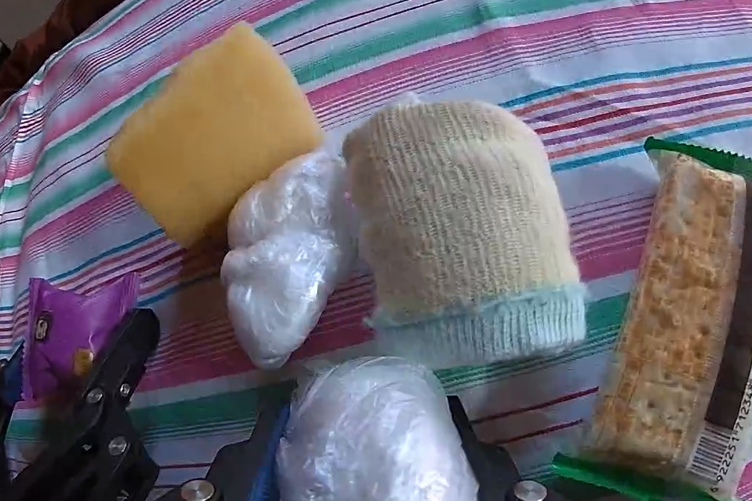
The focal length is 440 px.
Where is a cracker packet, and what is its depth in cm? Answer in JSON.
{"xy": [700, 321], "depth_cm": 8.8}
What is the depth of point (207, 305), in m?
0.162
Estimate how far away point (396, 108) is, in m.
0.107
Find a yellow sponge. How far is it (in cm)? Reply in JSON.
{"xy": [215, 143], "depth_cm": 12.6}
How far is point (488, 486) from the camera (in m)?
0.081
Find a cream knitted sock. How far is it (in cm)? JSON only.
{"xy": [465, 235], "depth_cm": 9.5}
